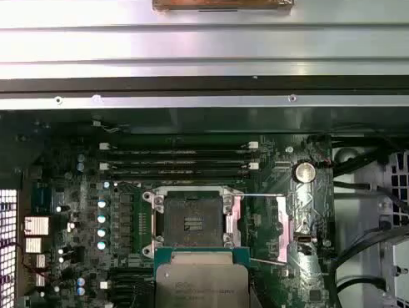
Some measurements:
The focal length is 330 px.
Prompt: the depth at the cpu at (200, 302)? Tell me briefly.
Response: Looks like 15 cm.

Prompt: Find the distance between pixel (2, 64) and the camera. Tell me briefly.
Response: 36 cm from the camera.

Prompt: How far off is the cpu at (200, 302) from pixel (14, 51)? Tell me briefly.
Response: 35 cm or so.

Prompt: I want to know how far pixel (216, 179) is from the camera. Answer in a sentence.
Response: That's 34 cm.

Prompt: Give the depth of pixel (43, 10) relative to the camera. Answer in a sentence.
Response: I'd estimate 36 cm.

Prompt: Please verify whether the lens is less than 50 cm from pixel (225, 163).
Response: yes

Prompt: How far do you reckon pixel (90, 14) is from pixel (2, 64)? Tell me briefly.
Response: ~11 cm

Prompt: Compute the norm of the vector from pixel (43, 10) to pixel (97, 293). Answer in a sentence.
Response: My estimate is 31 cm.

